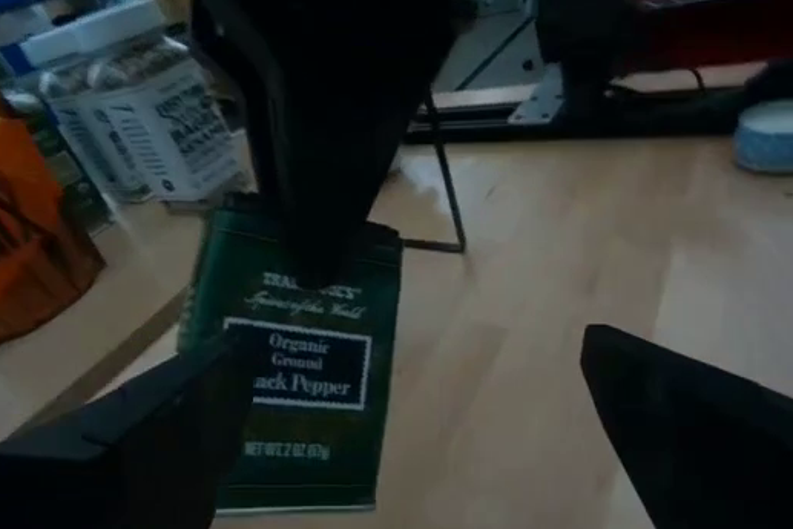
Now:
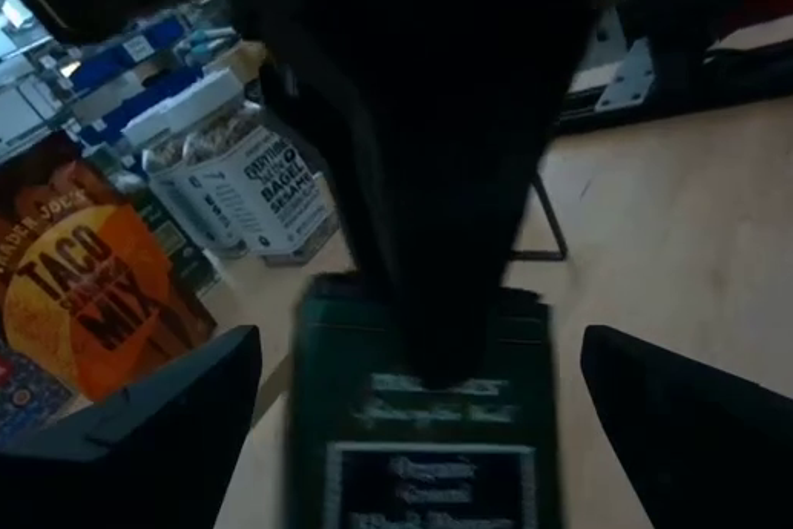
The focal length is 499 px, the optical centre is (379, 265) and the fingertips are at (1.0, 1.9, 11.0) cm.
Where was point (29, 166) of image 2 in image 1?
out of view
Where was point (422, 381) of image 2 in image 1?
[298, 281]
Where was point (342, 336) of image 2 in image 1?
[243, 241]
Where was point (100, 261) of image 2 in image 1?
out of view
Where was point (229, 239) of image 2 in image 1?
[131, 183]
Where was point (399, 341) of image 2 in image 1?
[286, 249]
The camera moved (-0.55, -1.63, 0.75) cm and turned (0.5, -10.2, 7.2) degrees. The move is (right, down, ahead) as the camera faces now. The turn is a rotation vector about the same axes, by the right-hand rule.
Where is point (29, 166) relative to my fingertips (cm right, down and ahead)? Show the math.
Match in image 1: out of view, so can't triangulate
Depth by eye ~ 21.7 cm
Right of the camera ~ -15.4 cm
Down from the camera ~ -4.4 cm
Offset = (right, down, depth) - fingertips = (-15.4, -4.4, 21.7) - (1.0, 1.9, 11.0) = (-16.4, -6.3, 10.7) cm
Would the fingertips close on that exact spot? no
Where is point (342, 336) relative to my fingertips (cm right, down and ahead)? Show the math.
Match in image 1: (243, 241)
Lens distortion: small
Corrected for the turn = (243, 241) rotated by (-0.5, 10.2, -7.2) degrees = (333, 257)
Parallax in y = 257 - 336 = -79 px
Pixels from centre = 257 - 265 = -8 px
Depth = (focal length * move down - pixels from centre * move ahead) / parallax = (499 * (-1.63) - (-8) * 0.75) / (-79) = (-813.37 - (-6)) / (-79) = -807.37 / (-79) = 10.2 cm
Right of the camera = (x - centre x) * depth / focal length = (342 - 379) * 10.2 / 499 = -0.8 cm
Down from the camera = (y - centre y) * depth / focal length = (336 - 265) * 10.2 / 499 = 1.5 cm
Offset = (right, down, depth) - fingertips = (-0.8, 1.5, 10.2) - (1.0, 1.9, 11.0) = (-1.8, -0.4, -0.8) cm
Would the fingertips close on that exact spot? yes
